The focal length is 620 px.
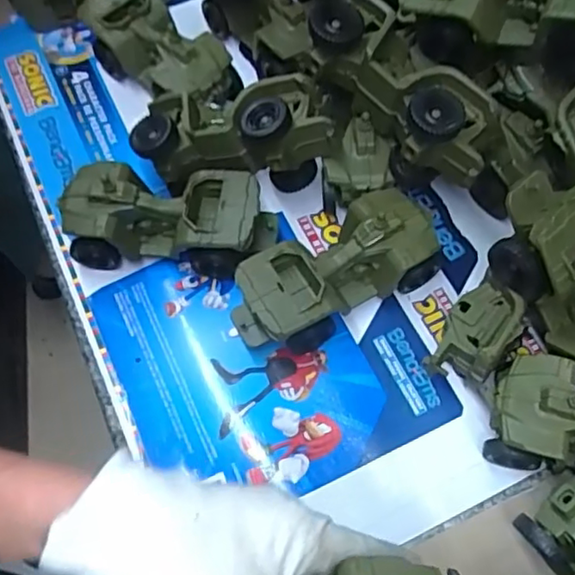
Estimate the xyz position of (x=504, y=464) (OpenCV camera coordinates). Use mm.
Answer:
(176, 143, 488)

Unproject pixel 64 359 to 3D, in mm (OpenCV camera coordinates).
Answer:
(-473, 154, 1335)

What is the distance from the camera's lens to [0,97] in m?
0.708

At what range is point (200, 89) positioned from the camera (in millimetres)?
621

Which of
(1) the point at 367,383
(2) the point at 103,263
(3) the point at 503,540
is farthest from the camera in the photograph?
(2) the point at 103,263

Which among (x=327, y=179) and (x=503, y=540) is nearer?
(x=503, y=540)

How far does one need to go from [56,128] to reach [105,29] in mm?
114

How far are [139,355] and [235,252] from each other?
129 mm

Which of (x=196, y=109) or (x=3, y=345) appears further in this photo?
(x=3, y=345)

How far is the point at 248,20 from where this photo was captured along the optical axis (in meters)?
0.694

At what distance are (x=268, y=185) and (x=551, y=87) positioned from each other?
0.873 feet

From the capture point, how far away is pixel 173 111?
0.592 m

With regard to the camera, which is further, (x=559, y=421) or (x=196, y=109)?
(x=196, y=109)

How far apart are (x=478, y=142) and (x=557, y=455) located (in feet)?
0.842

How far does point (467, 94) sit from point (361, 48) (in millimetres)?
95

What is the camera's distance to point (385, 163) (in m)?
0.565

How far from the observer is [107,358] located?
0.564m

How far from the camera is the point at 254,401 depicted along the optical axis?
0.535 metres

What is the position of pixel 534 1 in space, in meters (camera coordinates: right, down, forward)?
(0.190, -0.219, 0.484)

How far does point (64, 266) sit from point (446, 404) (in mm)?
381

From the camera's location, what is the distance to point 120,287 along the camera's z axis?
591mm

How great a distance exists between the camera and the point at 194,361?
1.817 ft

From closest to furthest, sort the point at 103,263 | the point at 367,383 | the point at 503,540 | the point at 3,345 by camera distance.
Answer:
the point at 503,540 → the point at 367,383 → the point at 103,263 → the point at 3,345
